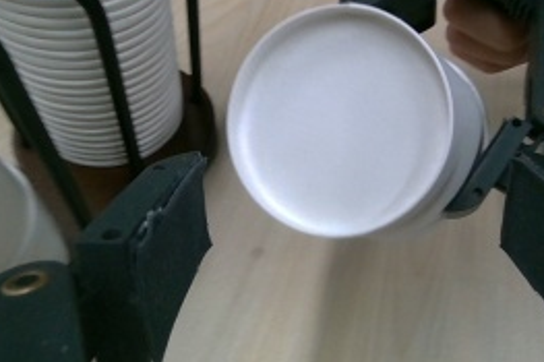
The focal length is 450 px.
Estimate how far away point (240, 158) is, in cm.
11.1
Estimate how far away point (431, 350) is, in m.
0.206
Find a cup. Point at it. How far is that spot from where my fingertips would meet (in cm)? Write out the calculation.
Where the fingertips would meet: pixel (351, 181), depth ≈ 11.4 cm
Cup: pixel (344, 121), depth ≈ 10.5 cm
Ahead = object depth - fingertip depth = 10.5 - 11.4 = -0.9 cm
Right of the fingertips ≈ -0.2 cm
Down from the fingertips ≈ -1.4 cm
Straight-line distance = sqrt(ahead^2 + right^2 + down^2) = sqrt((-0.9)^2 + (-0.2)^2 + (-1.4)^2) = 1.7 cm
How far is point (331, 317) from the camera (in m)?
0.210
